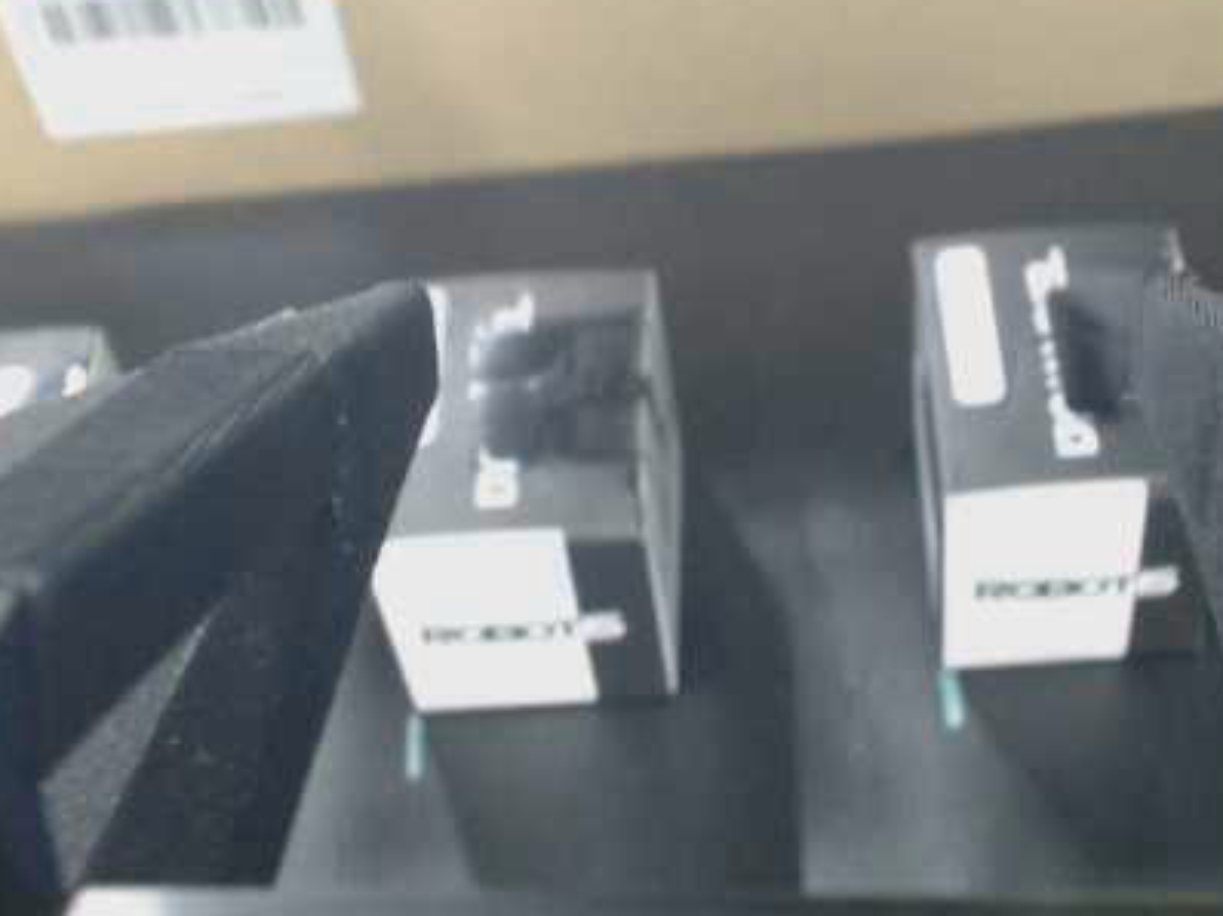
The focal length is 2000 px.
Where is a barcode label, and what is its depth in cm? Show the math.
Location: (210, 50)
Edge pixels: (21, 67), (342, 40)
Size in pixels = √((342 - 21)² + (67 - 40)²) = 322 px
Real size ≈ 6.9 cm
Depth = focal length × real size / size in pixels = 2000 × 6.9 / 322 = 42.9 cm
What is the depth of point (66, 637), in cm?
9.2
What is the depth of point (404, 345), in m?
0.147
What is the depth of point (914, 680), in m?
0.366
